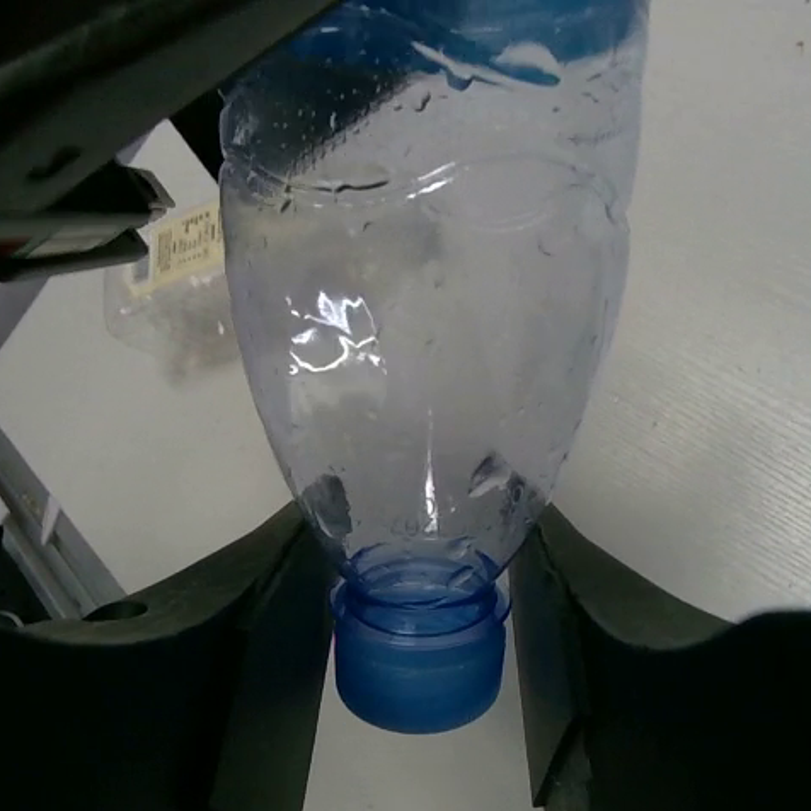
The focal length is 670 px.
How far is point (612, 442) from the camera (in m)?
0.361
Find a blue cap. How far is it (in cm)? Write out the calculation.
Location: (414, 668)
Edge pixels: (419, 733), (420, 609)
Size in the image = √((420 − 419)² + (733 − 609)²) = 124 px
Physical size ≈ 2.0 cm
Distance from the camera = focal length × physical size / size in the image = 670 × 2.0 / 124 = 10.8 cm
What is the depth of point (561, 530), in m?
0.113
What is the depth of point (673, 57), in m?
0.416
